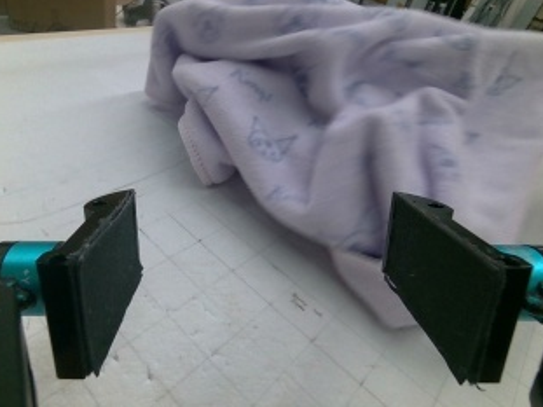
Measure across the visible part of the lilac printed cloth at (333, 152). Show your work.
Physical size ~ 18.2 cm
Opposite edges: (179, 121), (528, 192)
Apparent size = sqrt((528 - 179)**2 + (192 - 121)**2) = 356 px
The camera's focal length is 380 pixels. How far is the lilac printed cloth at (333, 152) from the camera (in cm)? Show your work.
Distance from the camera = focal length * physical size / apparent size = 380 * 18.2 / 356 = 19.4 cm
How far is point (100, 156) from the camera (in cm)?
23.2
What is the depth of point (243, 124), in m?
0.202
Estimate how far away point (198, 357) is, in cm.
14.4
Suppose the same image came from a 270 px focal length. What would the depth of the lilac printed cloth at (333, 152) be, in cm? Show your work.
Distance from the camera = focal length * physical size / apparent size = 270 * 18.2 / 356 = 13.8 cm
